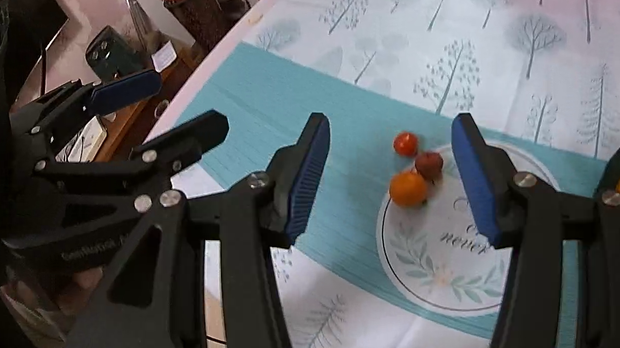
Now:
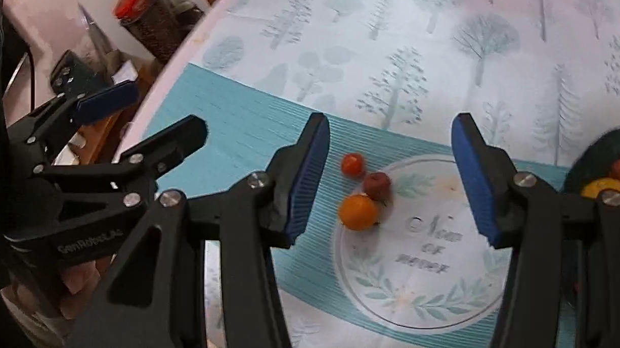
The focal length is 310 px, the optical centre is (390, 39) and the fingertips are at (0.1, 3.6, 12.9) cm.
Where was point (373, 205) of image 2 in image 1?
[424, 183]
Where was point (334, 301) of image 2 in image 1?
[373, 278]
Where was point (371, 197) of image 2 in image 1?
[423, 175]
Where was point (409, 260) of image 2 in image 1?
[452, 239]
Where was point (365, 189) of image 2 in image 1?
[417, 167]
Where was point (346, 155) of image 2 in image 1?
[400, 134]
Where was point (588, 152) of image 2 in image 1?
out of view
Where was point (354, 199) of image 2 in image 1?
[406, 176]
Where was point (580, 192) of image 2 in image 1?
[615, 184]
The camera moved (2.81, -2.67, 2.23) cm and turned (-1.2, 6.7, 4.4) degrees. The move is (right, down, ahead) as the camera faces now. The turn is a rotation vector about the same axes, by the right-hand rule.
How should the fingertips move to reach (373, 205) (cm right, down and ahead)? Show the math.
Match in image 1: (424, 183)
Lens distortion: too large to triangulate
Estimated depth ≈ 27.4 cm
Right of the camera ≈ -1.7 cm
Down from the camera ≈ 16.4 cm
From the fingertips = (right, down, depth) - fingertips = (-1.7, 16.4, 27.4) - (0.1, 3.6, 12.9) = (-1.8, 12.8, 14.5) cm
Would closing now pinch that exact spot? no
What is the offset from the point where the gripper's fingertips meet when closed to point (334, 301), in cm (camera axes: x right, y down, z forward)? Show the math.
Match in image 1: (373, 278)
Lens distortion: too large to triangulate
Estimated depth ≈ 22.7 cm
Right of the camera ≈ -5.7 cm
Down from the camera ≈ 26.8 cm
From the fingertips = (right, down, depth) - fingertips = (-5.7, 26.8, 22.7) - (0.1, 3.6, 12.9) = (-5.8, 23.2, 9.8) cm
Would closing now pinch that exact spot? no
